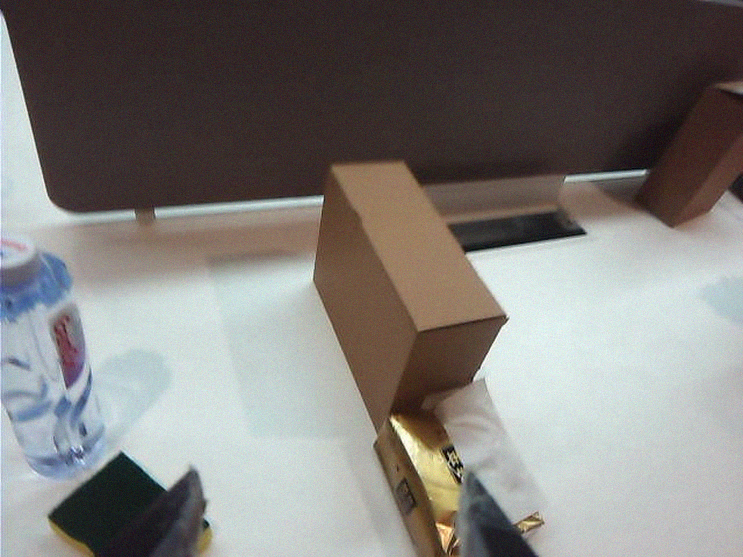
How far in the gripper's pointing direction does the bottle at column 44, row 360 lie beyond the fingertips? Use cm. 21.6 cm in the pointing direction.
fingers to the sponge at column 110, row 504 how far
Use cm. roughly 40.8 cm
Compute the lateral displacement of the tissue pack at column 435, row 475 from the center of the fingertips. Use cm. About 5.4 cm right, I think.
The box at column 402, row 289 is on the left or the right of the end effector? I'm going with right.
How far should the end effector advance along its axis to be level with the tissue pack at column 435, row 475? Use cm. 25.8 cm ahead.
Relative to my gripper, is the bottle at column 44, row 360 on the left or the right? I'm going with left.
